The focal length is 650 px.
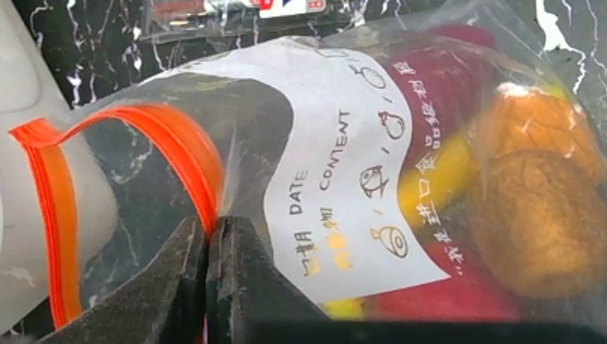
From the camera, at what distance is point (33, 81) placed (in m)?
0.42

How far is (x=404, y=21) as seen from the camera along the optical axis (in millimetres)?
372

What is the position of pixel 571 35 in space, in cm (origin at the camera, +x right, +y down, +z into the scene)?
(13.5, -7.0, 34.0)

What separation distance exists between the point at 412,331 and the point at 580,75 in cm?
33.7

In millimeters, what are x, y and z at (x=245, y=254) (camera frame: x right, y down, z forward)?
(-11, 15, 119)

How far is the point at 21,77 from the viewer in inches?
16.07

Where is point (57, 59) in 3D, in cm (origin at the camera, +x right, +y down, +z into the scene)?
(-18.3, -8.4, 46.8)

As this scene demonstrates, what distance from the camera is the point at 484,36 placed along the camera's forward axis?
1.160 feet

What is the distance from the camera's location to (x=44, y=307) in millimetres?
458

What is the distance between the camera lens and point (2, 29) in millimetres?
429

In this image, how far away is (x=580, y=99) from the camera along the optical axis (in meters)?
0.34

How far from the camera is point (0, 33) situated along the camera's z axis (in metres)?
0.42

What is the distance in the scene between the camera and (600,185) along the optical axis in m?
0.33
